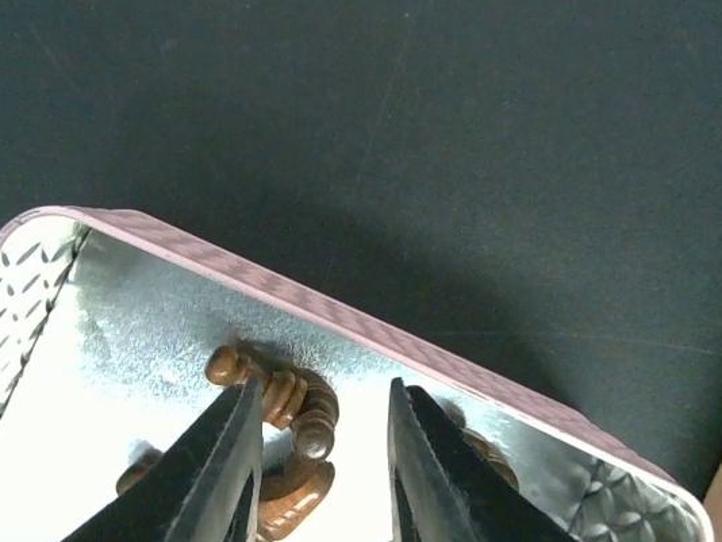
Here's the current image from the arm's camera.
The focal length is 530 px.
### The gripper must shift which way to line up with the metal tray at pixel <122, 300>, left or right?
Easy: left.

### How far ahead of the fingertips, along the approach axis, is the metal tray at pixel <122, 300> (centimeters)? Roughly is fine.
About 6 centimeters along the axis.

